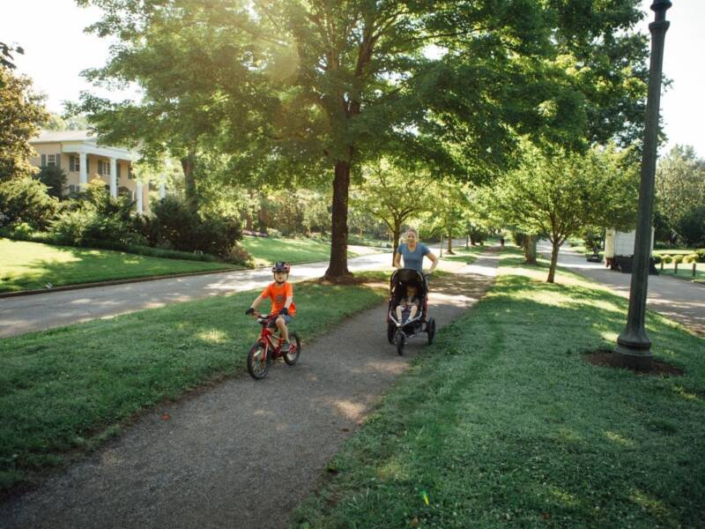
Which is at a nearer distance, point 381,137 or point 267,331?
point 267,331

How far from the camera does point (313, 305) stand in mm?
11648

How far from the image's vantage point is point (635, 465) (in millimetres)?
3824

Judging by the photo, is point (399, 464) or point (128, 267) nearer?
point (399, 464)

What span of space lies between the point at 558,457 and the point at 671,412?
2.08m

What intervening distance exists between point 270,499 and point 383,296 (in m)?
11.1

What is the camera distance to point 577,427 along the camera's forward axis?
15.0ft

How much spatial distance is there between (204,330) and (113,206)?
72.2 feet

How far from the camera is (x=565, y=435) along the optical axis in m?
4.34

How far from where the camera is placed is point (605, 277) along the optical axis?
1104 inches

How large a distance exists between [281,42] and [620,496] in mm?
14643

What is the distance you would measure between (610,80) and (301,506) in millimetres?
16106

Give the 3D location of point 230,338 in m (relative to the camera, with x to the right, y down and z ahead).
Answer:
(-2.13, 1.29, 7.97)

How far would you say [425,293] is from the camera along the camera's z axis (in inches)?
326

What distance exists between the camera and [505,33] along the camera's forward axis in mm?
12656

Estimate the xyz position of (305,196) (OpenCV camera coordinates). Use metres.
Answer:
(-6.03, -8.73, 58.28)

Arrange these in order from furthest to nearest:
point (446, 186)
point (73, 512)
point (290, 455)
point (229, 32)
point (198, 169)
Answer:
point (198, 169), point (446, 186), point (229, 32), point (290, 455), point (73, 512)

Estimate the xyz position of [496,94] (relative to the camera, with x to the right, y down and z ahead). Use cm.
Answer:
(396, -466, 1254)

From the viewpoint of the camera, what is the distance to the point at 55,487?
3.58 metres

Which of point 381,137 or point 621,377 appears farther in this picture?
point 381,137

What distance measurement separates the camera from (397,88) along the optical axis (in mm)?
14164

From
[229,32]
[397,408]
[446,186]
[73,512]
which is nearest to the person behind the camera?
[73,512]

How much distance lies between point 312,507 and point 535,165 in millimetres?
17370
